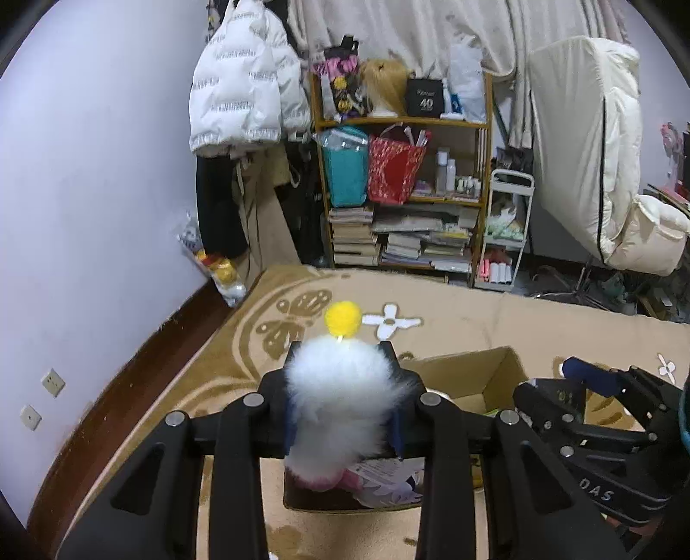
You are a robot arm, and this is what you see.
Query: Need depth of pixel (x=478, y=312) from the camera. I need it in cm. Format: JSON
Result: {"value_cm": 46.2}
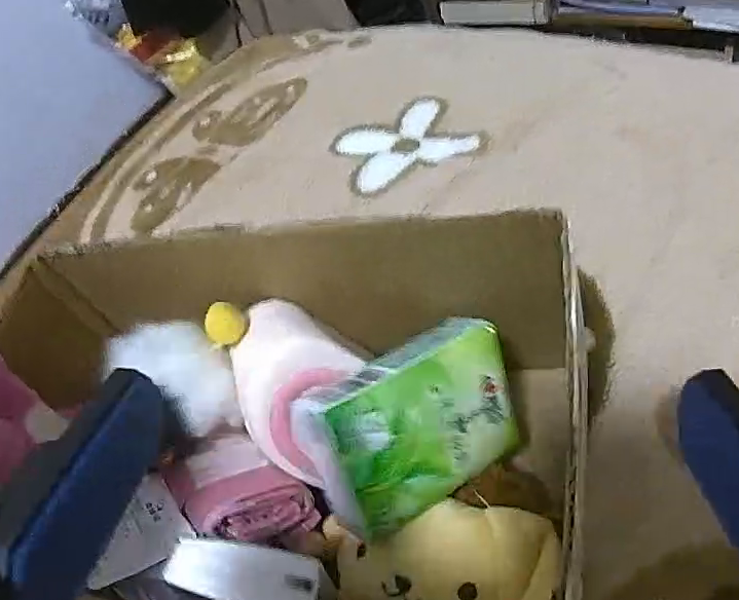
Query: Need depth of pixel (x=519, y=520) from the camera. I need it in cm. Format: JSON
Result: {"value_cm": 20.1}
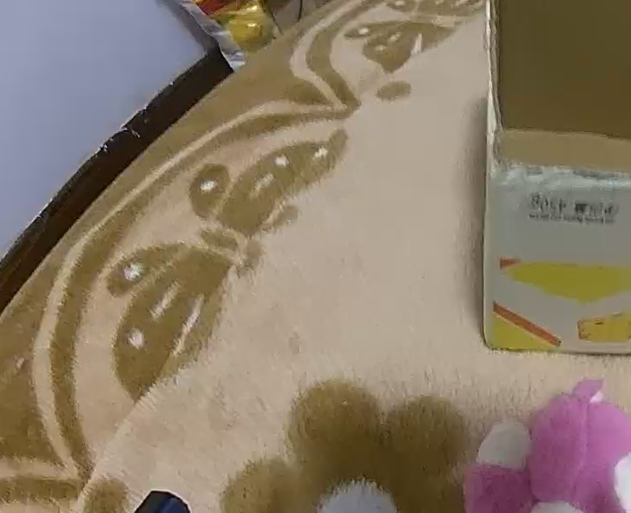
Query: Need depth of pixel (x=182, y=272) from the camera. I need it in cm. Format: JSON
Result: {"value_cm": 30.5}
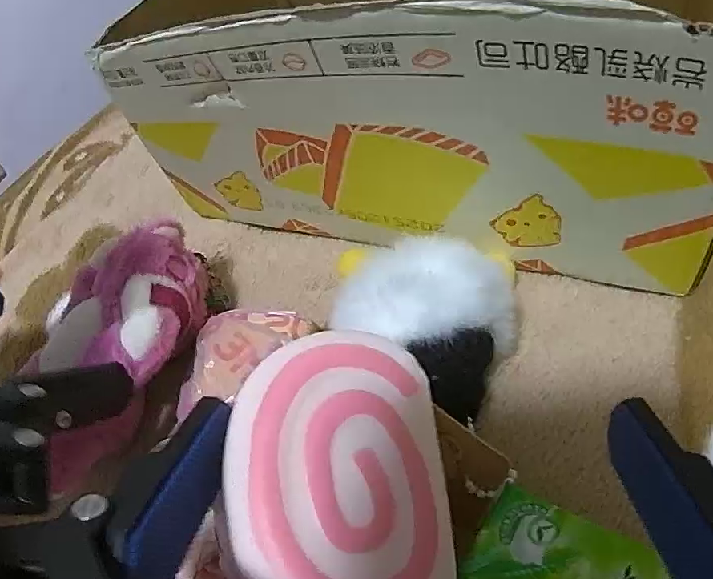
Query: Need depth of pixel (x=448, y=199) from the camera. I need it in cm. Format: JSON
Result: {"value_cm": 16.4}
